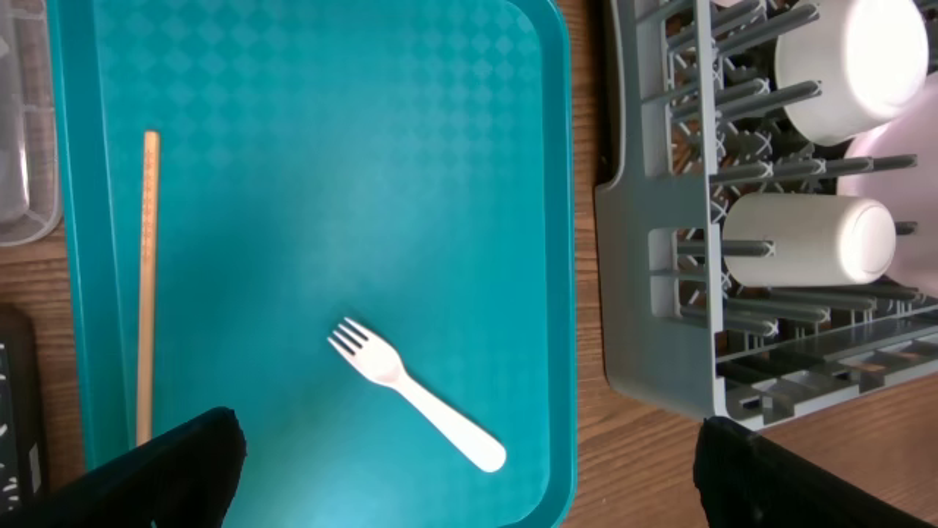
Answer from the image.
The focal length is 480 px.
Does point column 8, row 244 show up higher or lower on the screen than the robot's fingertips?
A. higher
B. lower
A.
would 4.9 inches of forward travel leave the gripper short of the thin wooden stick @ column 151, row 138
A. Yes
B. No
A.
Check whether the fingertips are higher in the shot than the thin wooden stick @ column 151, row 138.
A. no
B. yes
A.
